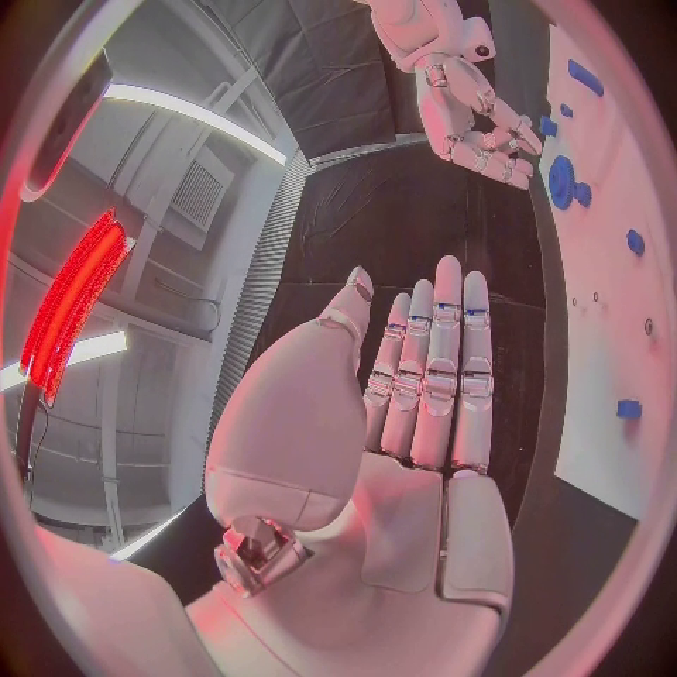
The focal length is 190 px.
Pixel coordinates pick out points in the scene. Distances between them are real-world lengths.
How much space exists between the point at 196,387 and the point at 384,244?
1.835m

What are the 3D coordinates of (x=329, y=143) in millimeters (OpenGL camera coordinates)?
(-76, 960, -934)

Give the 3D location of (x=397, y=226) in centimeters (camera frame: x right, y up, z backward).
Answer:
(23.9, 39.6, -76.1)

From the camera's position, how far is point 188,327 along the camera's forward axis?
1.507 metres

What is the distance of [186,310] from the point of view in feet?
4.913

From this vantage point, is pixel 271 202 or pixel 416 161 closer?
pixel 416 161

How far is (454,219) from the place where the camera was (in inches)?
24.82

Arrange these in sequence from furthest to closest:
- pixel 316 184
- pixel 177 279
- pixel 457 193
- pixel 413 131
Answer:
pixel 177 279 > pixel 316 184 > pixel 413 131 > pixel 457 193

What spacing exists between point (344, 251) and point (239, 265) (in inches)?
42.12

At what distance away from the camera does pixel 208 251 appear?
1.466 meters

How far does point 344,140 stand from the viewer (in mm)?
900

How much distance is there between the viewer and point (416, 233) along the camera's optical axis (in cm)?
70.9

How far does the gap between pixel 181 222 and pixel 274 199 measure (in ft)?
2.872

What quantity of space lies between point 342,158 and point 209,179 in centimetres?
121.8

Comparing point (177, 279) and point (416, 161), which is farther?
point (177, 279)

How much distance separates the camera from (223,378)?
1381mm

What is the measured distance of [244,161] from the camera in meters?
1.435

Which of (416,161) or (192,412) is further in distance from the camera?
(192,412)

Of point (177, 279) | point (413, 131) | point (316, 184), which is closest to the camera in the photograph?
point (413, 131)

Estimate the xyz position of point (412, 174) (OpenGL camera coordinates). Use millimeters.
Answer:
(338, 637, -754)

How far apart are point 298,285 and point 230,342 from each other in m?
0.792

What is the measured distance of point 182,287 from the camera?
1.425 m

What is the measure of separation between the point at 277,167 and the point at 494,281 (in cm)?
180.6
